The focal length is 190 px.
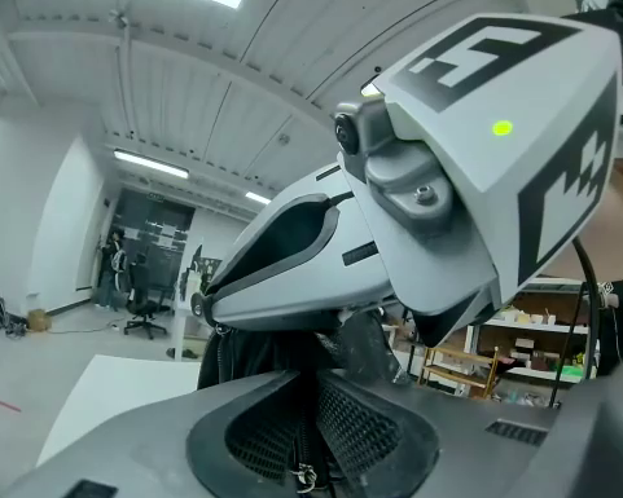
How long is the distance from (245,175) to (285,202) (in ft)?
11.810

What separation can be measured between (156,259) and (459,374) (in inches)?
206.88

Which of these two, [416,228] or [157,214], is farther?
[157,214]

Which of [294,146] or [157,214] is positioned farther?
[157,214]

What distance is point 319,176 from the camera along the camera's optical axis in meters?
0.133

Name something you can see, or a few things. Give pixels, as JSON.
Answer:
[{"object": "small metal ring", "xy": [303, 475]}]

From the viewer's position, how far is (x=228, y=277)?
0.124 meters

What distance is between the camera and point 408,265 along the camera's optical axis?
0.090 metres

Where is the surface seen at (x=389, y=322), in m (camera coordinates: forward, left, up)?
(2.877, -1.254, -1.156)

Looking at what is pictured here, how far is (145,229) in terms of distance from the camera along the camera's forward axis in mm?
3391

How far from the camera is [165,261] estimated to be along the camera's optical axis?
3.568m

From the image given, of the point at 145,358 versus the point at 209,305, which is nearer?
the point at 209,305

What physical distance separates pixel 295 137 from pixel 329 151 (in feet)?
1.565

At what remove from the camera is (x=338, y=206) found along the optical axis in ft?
0.366

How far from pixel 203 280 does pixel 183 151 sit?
8.097ft

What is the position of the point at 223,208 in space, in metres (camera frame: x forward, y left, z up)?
(4.130, 1.936, 0.925)

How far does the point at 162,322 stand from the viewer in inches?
106.98

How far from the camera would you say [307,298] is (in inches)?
3.72
